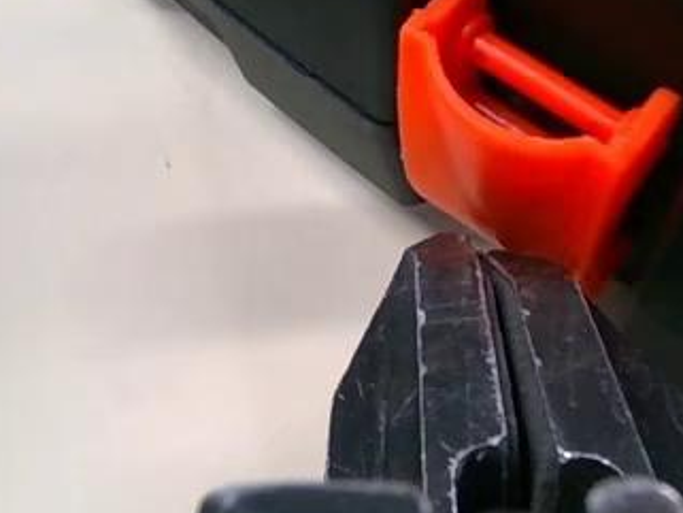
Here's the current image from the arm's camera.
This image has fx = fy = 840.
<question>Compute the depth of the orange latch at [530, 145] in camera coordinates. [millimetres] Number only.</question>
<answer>79</answer>
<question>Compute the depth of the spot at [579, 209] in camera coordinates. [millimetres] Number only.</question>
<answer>82</answer>
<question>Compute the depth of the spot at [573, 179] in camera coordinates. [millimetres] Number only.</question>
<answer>79</answer>
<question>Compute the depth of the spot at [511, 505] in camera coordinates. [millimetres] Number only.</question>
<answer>65</answer>
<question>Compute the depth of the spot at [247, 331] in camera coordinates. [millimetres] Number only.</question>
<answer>138</answer>
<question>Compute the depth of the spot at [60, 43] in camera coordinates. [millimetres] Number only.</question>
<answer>165</answer>
